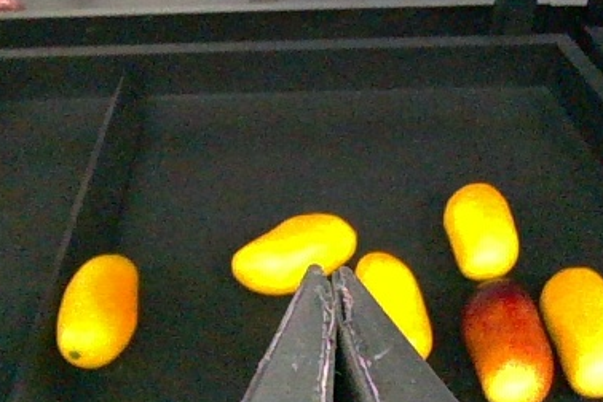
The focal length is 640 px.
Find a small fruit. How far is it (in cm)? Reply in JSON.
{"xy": [270, 265], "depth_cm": 59.7}
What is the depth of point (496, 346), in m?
0.508
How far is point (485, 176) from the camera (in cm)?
74.3
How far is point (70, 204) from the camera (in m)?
0.723
